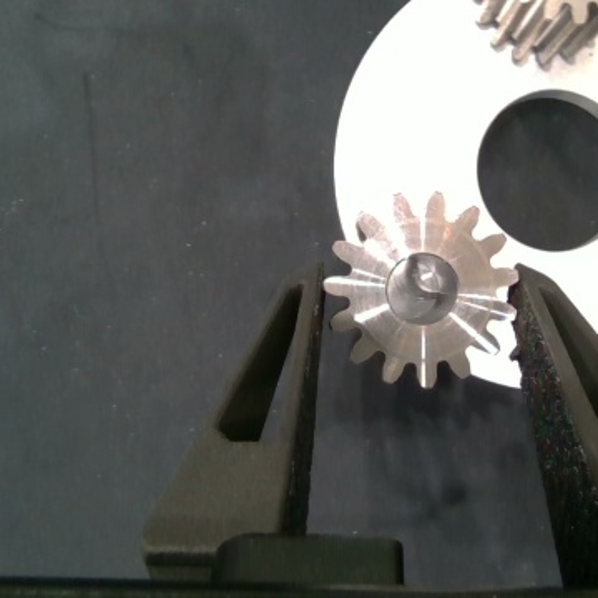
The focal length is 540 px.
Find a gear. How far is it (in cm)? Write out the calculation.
Position in the image: (424, 284)
Endpoints: (393, 203), (444, 361)
Size in pixels = √((444 - 393)² + (361 - 203)²) = 166 px
True size ≈ 3.6 cm
Depth = focal length × true size / size in pixels = 540 × 3.6 / 166 = 11.7 cm
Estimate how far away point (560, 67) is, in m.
0.169
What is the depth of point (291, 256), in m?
0.172
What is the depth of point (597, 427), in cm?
8.0
